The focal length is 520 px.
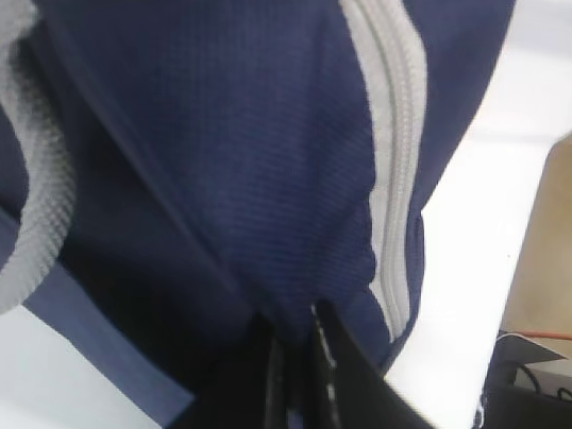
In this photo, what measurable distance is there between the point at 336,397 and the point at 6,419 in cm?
26.2

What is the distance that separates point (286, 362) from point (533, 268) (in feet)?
4.615

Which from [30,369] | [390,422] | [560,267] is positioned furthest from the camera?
[560,267]

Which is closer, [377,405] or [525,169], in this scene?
[377,405]

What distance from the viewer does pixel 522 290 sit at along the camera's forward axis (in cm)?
132.7

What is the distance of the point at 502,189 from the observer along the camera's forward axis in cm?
34.8

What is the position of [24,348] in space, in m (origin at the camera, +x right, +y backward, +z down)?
(-0.142, -0.289, 0.073)

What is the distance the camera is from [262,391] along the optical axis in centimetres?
8.1

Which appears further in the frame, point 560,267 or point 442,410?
point 560,267

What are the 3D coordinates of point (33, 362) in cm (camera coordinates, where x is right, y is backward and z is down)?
(-13.6, -28.7, 8.0)

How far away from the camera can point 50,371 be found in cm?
28.6

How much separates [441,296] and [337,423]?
0.859ft

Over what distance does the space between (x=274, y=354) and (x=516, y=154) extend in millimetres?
317

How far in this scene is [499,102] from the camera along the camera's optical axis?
37.4cm

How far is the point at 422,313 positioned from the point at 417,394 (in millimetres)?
45

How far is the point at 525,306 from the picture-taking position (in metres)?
1.312

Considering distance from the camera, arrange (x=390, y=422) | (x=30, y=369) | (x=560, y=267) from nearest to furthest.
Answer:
(x=390, y=422), (x=30, y=369), (x=560, y=267)

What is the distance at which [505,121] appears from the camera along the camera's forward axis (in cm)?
36.9

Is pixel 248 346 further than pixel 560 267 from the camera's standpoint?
No

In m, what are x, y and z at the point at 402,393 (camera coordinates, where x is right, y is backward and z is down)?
(0.065, -0.296, 0.100)

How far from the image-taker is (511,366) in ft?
3.042

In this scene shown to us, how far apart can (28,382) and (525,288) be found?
4.216 ft

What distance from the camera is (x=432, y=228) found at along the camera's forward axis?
0.334 m
